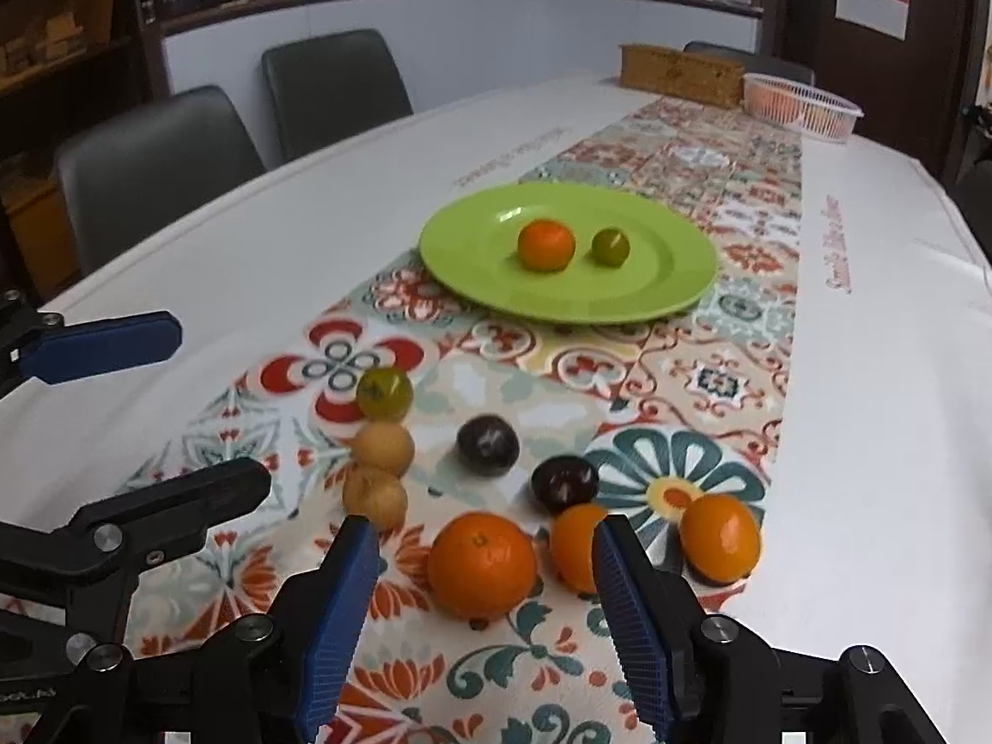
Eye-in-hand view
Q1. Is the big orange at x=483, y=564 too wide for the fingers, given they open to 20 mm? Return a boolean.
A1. true

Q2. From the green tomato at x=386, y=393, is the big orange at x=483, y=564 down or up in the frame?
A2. down

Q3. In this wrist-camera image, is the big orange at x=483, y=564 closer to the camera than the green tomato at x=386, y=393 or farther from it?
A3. closer

